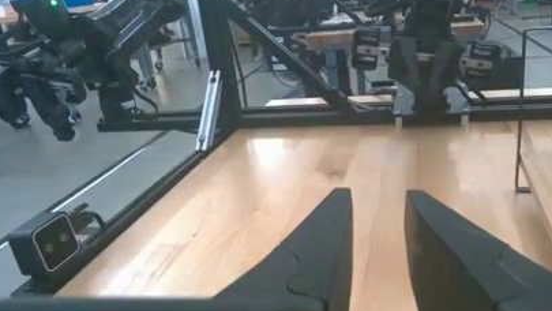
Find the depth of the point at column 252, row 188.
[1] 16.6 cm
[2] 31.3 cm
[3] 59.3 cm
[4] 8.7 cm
[3] 59.3 cm
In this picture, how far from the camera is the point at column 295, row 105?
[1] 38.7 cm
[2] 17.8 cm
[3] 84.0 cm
[3] 84.0 cm
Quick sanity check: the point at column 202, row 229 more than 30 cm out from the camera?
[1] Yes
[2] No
[1] Yes
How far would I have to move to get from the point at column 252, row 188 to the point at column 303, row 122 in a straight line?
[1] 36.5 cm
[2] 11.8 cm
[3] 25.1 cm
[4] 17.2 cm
[3] 25.1 cm
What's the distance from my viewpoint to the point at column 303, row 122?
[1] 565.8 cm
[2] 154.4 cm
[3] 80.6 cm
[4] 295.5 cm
[3] 80.6 cm
